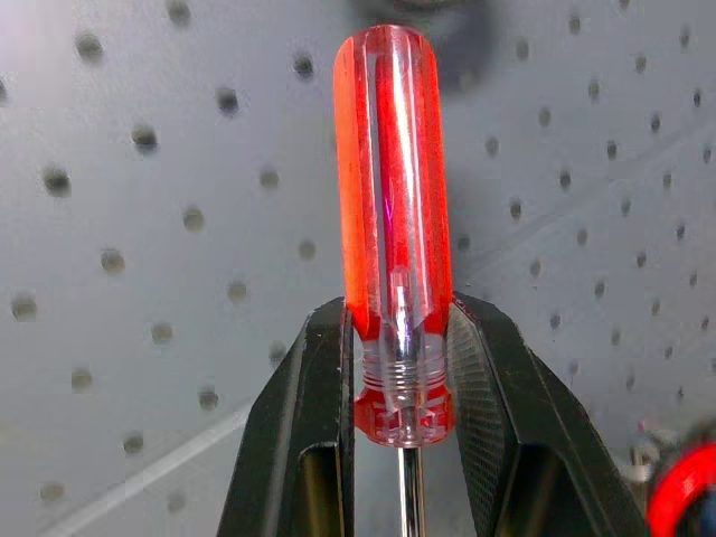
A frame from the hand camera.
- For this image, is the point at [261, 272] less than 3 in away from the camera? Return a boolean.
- false
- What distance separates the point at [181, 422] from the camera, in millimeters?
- 147 mm
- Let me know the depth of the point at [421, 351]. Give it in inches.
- 3.6 in
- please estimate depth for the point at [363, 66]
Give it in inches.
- 3.7 in
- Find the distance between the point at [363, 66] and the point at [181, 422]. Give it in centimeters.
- 12.4 cm
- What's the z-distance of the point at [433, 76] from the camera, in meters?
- 0.096 m
